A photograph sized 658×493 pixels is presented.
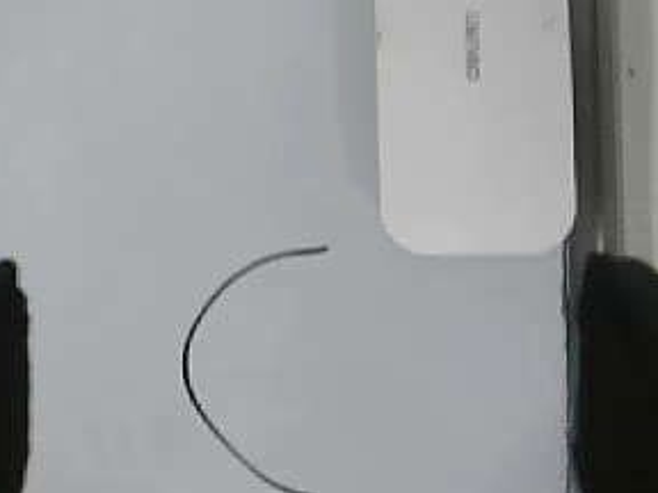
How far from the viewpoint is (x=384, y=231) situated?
1.256 ft

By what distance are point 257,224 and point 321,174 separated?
0.028 metres

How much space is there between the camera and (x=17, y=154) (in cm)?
40.1

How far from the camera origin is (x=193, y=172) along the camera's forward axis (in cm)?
39.2

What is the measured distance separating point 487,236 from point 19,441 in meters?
0.256

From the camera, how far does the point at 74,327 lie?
0.397 m

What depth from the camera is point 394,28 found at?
0.363 metres

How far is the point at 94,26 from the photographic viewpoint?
1.306 feet

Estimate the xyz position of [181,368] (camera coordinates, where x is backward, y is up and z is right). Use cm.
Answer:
(-39.1, -4.1, -5.0)

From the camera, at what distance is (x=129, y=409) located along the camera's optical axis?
1.291 ft

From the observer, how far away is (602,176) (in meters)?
0.379

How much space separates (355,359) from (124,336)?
0.081m

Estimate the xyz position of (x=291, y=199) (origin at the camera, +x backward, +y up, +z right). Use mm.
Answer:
(-387, 16, -13)

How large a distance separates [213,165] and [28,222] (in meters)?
0.070

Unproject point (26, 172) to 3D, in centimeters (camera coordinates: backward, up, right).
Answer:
(-40.0, 2.7, -10.9)

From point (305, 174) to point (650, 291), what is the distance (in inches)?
11.09

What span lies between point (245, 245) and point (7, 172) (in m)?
0.091

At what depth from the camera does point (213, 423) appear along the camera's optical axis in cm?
38.9
